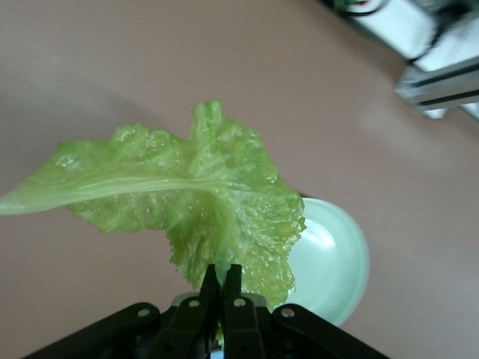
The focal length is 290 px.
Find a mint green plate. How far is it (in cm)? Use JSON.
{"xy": [328, 261], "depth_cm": 40.3}
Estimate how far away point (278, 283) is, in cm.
16.4
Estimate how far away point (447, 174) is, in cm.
44.4
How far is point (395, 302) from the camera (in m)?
0.44
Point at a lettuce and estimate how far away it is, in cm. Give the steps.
Location: (212, 188)
Edges: (69, 142), (301, 229)
Size in pixels = sqrt((301 - 69)**2 + (229 - 142)**2) = 248 px
True size ~ 13.1 cm
Distance from the camera = focal length * true size / size in pixels = 290 * 13.1 / 248 = 15.3 cm
